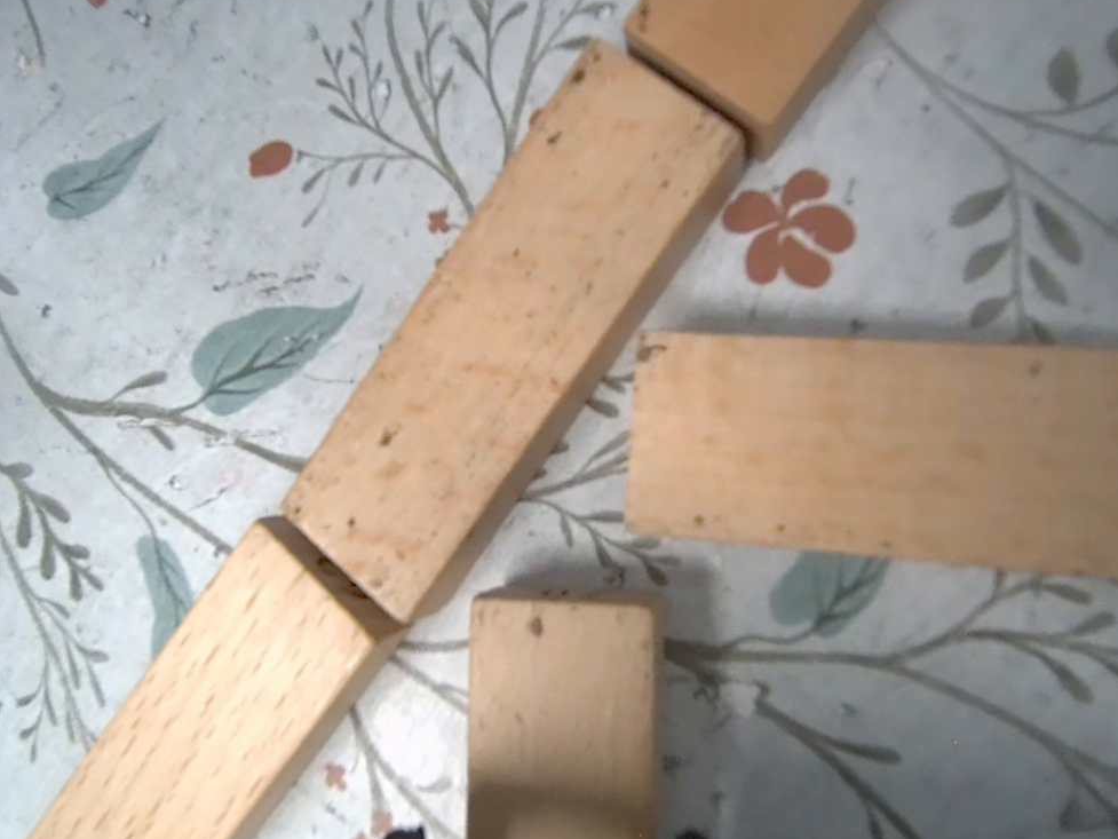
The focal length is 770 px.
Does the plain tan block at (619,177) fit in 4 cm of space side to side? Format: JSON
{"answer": true}
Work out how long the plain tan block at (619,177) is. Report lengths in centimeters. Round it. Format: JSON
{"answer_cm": 7}
